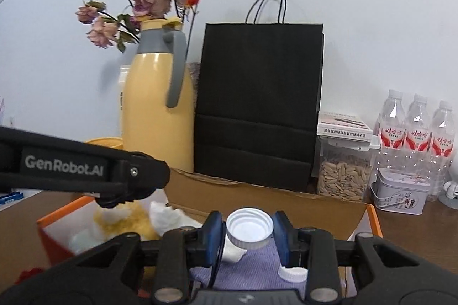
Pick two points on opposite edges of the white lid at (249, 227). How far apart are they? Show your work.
Actual size ≈ 2.2 cm
Opposite edges: (249, 207), (249, 249)
Apparent size = 249 − 207 = 42 px
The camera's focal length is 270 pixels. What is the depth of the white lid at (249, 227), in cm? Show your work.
Distance from the camera = focal length × actual size / apparent size = 270 × 2.2 / 42 = 14.1 cm
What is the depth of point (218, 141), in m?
0.554
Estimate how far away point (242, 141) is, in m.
0.536
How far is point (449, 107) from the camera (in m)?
0.445
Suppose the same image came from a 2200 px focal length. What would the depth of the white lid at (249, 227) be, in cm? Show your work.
Distance from the camera = focal length × actual size / apparent size = 2200 × 2.2 / 42 = 115.2 cm
